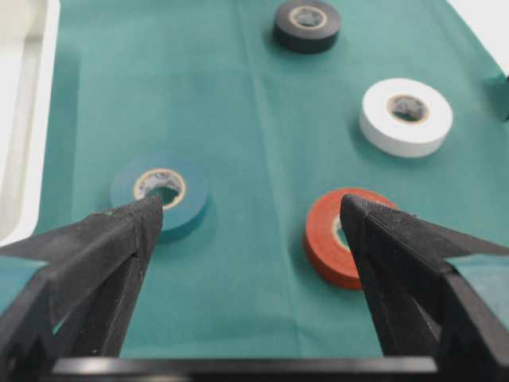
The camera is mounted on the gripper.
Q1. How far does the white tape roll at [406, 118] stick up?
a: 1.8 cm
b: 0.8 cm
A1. a

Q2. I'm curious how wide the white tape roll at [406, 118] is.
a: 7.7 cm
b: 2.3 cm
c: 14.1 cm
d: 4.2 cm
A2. a

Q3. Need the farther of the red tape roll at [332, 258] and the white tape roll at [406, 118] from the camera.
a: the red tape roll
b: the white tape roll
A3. b

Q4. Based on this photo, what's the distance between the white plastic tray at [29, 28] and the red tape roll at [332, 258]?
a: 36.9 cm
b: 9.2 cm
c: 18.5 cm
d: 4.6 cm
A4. a

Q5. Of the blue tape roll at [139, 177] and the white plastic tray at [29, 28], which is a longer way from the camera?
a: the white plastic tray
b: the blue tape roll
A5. a

